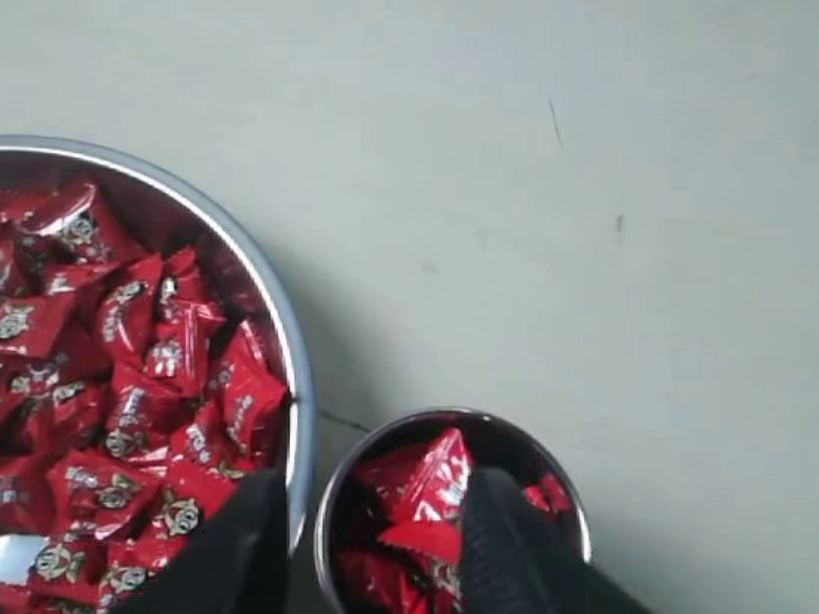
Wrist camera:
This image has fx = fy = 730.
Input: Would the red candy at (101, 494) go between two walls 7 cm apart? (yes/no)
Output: Yes.
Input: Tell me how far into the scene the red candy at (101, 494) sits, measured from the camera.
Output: Approx. 23.6 cm.
